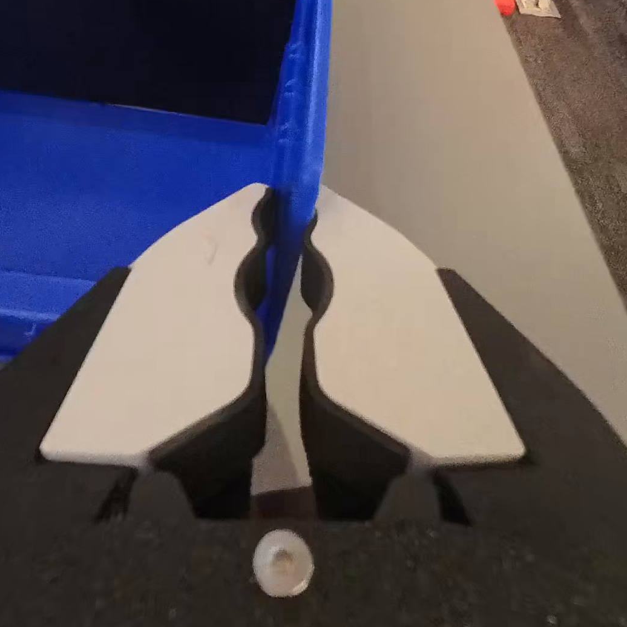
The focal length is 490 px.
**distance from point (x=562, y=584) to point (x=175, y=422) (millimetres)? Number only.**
47

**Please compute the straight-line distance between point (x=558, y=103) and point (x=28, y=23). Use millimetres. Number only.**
1551

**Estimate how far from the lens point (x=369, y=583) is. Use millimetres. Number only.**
54

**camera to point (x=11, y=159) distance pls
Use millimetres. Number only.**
209

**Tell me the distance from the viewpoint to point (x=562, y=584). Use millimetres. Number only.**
55

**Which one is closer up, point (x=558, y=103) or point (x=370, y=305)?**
point (x=370, y=305)

